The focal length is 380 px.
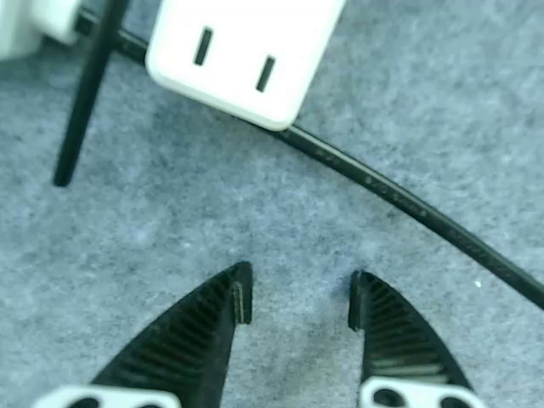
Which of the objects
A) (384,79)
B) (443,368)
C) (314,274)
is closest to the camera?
(443,368)

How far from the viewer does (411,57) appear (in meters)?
0.105

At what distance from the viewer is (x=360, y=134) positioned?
0.114 meters

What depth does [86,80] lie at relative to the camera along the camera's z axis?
9.0 centimetres

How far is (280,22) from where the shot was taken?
0.070m

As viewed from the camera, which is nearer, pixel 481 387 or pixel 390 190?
pixel 390 190

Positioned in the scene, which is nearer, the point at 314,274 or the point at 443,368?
the point at 443,368

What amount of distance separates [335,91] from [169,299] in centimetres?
9.2

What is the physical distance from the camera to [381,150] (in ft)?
0.379

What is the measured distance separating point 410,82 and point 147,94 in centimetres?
7.4

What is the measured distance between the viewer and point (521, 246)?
128 millimetres

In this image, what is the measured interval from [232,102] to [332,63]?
0.043 metres

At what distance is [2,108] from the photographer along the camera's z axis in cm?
11.3

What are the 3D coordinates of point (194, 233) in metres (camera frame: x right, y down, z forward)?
(-0.030, 0.009, 0.129)

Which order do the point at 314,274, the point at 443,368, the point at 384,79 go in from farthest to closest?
the point at 314,274 → the point at 384,79 → the point at 443,368

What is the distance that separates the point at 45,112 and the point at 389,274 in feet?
0.396

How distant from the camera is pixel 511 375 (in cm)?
15.3

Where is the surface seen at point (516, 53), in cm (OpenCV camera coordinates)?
(6.3, -4.1, 10.4)

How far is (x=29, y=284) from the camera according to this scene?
13.2cm

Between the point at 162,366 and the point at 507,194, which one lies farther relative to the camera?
the point at 507,194

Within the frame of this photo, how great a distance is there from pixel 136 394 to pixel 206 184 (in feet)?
0.210

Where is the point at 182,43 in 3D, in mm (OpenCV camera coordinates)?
(-18, -30, 71)

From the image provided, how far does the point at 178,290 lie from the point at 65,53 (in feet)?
0.270
